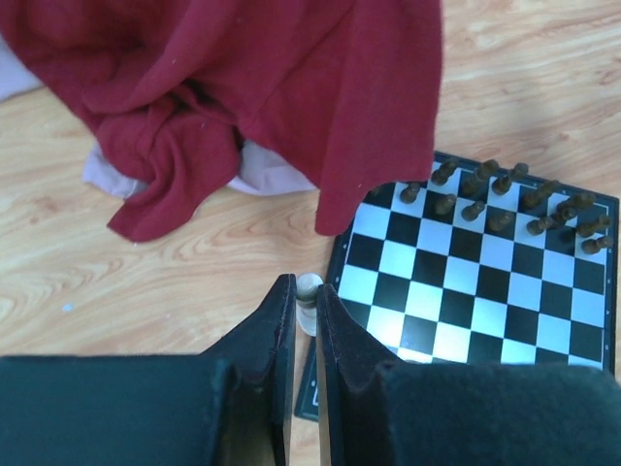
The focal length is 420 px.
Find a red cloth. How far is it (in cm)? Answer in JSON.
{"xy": [306, 77], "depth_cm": 24.5}
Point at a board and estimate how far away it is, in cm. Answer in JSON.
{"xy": [469, 295], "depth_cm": 39.6}
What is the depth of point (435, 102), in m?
0.211
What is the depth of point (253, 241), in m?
0.413
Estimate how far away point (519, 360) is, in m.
0.394
